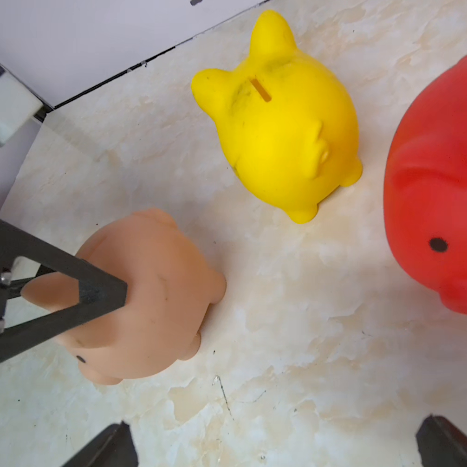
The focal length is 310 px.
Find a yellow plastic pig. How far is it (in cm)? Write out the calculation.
Location: (277, 104)
Opposite edges: (235, 69), (338, 185)
Size in the image = √((338 − 235)² + (185 − 69)²) = 155 px
True size ≈ 10.7 cm
Distance = focal length × true size ÷ size in the image = 310 × 10.7 ÷ 155 = 21.4 cm
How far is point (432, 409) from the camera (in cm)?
18.4
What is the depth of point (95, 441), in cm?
8.3
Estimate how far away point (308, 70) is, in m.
0.202
